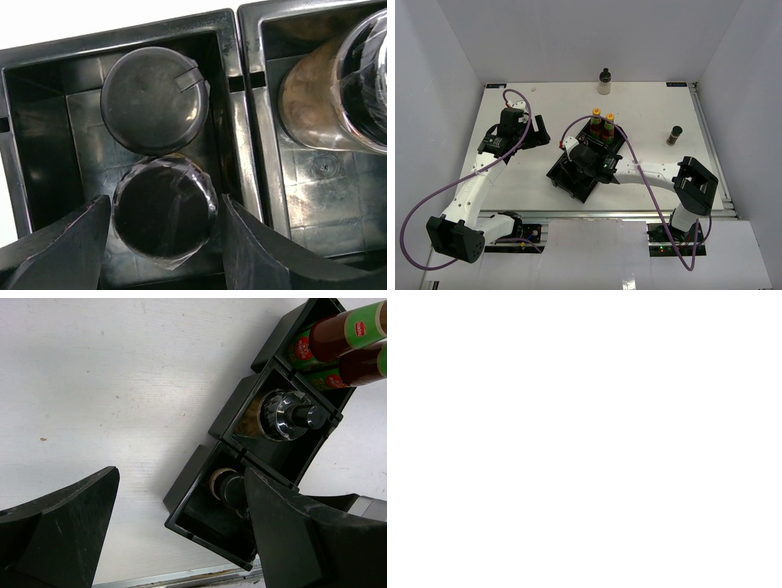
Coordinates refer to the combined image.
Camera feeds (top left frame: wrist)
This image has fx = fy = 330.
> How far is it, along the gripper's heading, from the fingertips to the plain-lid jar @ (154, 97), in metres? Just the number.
0.015
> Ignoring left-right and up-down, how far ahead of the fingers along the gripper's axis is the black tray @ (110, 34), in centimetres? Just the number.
6.3
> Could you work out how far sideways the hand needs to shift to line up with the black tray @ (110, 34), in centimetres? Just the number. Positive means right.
-2.5
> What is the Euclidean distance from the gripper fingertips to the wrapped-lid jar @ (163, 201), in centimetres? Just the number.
2.7
